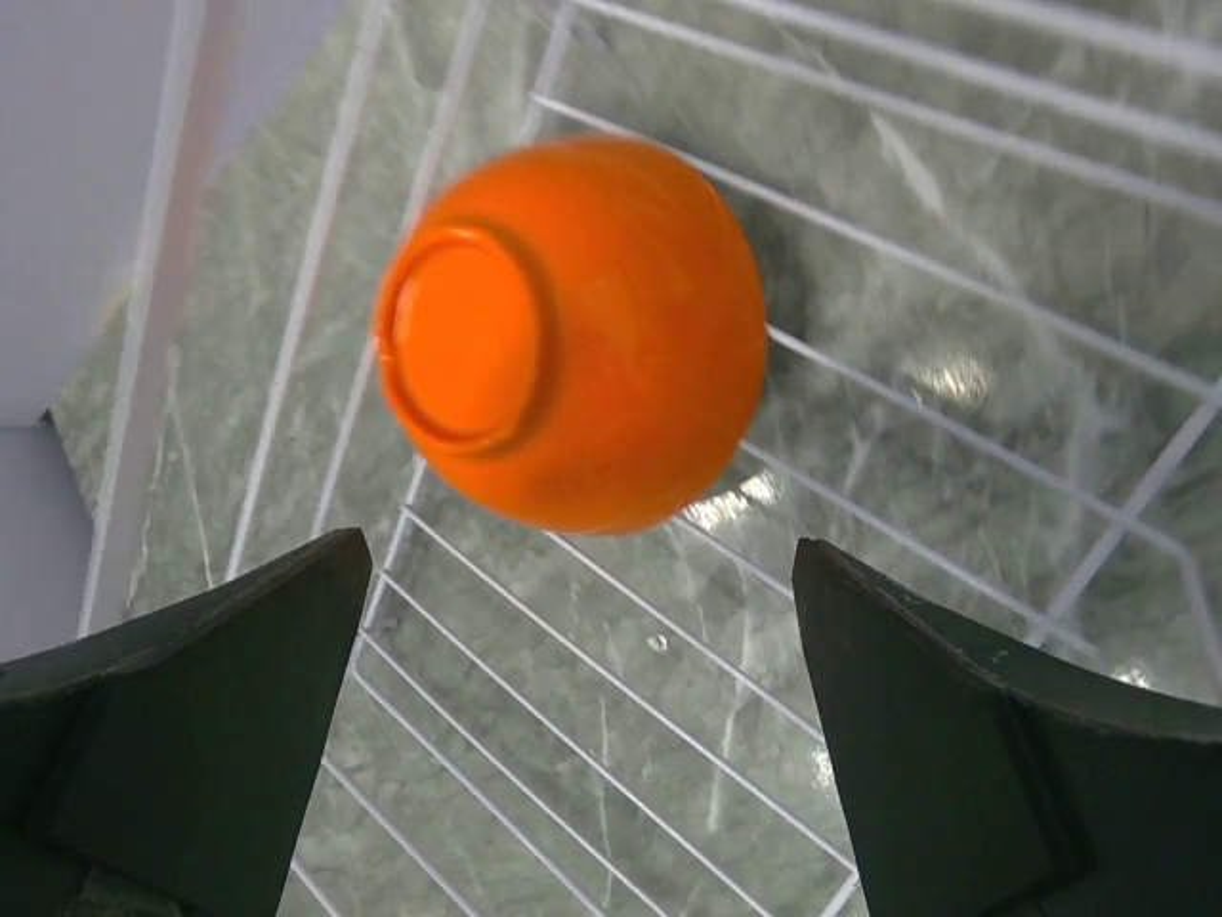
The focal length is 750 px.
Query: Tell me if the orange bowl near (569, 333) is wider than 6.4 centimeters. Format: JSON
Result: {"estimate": true}
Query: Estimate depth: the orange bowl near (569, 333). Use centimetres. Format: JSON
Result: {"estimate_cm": 17}
